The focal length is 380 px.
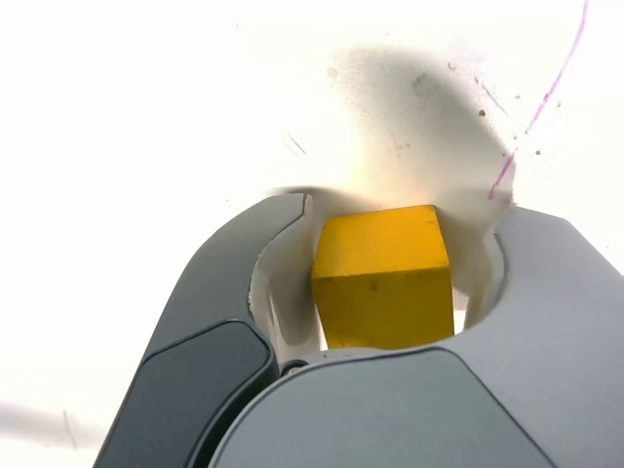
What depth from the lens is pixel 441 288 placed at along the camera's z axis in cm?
10.4

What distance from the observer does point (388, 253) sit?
11.2cm

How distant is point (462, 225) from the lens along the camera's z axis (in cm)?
13.0

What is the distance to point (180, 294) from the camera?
3.27 inches

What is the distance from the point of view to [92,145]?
0.466 feet

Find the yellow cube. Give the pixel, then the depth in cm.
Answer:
[384, 278], 10.6 cm

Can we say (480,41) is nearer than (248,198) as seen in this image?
Yes

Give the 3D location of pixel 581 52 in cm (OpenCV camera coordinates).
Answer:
(7.3, -4.9, 10.1)

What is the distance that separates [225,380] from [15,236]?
16.5cm

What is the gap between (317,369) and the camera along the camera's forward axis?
60 millimetres

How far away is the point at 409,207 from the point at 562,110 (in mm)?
51

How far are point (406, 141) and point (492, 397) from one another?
0.086 meters

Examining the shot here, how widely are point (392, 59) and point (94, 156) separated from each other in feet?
0.374

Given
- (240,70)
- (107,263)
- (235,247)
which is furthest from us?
(107,263)

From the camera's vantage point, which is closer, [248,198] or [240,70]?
[240,70]

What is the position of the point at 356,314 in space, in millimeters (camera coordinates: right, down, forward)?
(14, 23, 112)

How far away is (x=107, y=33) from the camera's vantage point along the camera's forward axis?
0.121m

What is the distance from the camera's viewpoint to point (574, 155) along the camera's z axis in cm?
11.3
